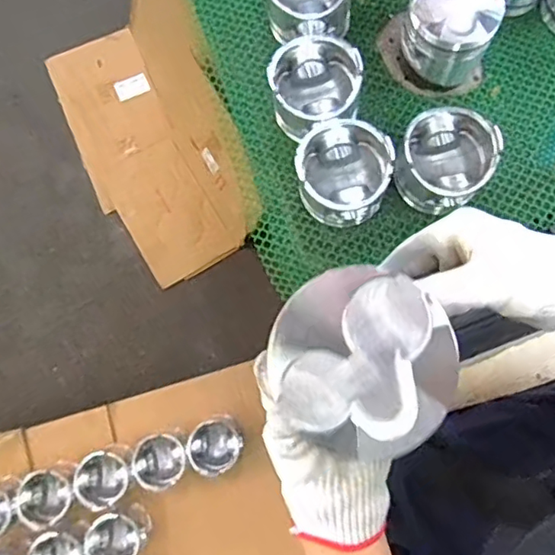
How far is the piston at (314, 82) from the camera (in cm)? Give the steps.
Edge pixels: (298, 37), (298, 142)
Physical size ≈ 11.0 cm
Size in pixels = 142 - 37 = 105 px
Focal length ≈ 570 px
Depth = focal length · physical size / size in pixels = 570 · 11.0 / 105 = 59.7 cm
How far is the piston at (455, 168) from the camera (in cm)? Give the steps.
Edge pixels: (440, 107), (440, 216)
Physical size ≈ 11.1 cm
Size in pixels = 216 - 107 = 109 px
Depth = focal length · physical size / size in pixels = 570 · 11.1 / 109 = 58.0 cm
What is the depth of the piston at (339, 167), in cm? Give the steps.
Edge pixels: (344, 119), (344, 228)
Physical size ≈ 11.0 cm
Size in pixels = 228 - 119 = 109 px
Depth = focal length · physical size / size in pixels = 570 · 11.0 / 109 = 57.5 cm
